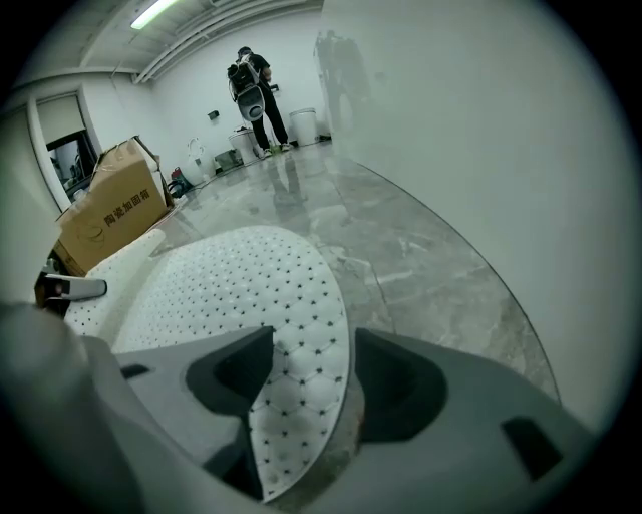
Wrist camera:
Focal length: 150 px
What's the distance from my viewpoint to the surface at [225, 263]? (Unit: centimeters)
19.9cm from the camera.
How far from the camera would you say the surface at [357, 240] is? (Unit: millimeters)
Estimated at 180mm.
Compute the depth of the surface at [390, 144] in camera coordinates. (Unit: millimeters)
Looks like 239mm.
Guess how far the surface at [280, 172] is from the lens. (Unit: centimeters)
Its depth is about 61.4cm.
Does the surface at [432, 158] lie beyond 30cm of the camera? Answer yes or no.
No.
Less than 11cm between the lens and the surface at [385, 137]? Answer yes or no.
No.
